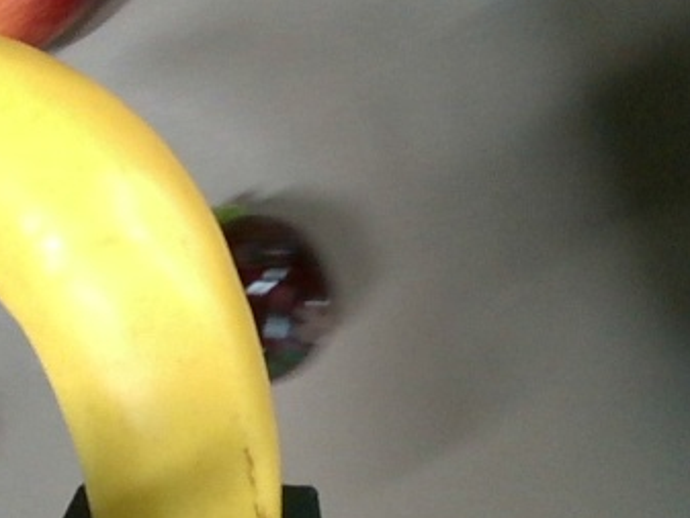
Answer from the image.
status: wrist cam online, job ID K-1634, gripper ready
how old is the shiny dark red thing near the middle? can't tell from the photo
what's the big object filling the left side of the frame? It's a yellow banana.
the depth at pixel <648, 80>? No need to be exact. Approximately 311 mm.
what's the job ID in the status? The job ID is K-1634.
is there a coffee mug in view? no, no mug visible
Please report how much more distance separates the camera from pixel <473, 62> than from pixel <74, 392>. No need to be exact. Depth difference is 181 mm.
